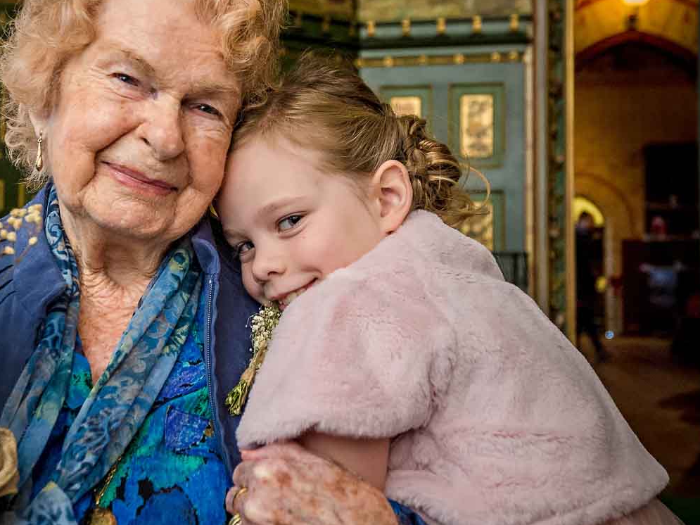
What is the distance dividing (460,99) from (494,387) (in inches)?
237

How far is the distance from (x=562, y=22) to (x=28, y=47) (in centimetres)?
627

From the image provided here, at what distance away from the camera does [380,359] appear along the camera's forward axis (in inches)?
44.9

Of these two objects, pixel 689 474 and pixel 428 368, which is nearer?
pixel 428 368

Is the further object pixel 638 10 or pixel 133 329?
pixel 638 10

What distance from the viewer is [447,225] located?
1.49 m

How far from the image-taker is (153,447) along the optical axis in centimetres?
126

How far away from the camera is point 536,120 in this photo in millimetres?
6941

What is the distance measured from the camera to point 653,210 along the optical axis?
58.8 feet

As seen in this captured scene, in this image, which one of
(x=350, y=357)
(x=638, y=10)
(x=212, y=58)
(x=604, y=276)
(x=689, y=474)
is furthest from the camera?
(x=604, y=276)

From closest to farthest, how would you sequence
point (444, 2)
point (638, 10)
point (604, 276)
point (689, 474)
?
point (689, 474) → point (444, 2) → point (638, 10) → point (604, 276)

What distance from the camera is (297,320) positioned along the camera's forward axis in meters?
1.20

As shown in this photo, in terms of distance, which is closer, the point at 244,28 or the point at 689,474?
the point at 244,28

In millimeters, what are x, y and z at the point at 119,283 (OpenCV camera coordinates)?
(-387, 36, 1414)

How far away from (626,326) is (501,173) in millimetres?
10177

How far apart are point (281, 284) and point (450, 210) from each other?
1.25 feet

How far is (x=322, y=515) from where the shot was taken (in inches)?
41.0

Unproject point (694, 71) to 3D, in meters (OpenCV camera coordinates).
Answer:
(5.60, -3.17, 15.04)

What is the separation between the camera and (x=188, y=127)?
136 centimetres

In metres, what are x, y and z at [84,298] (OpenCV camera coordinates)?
(-0.44, 0.06, 1.38)

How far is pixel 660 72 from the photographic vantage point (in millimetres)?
17381

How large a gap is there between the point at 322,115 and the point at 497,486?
0.63 metres

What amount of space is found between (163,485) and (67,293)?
33cm
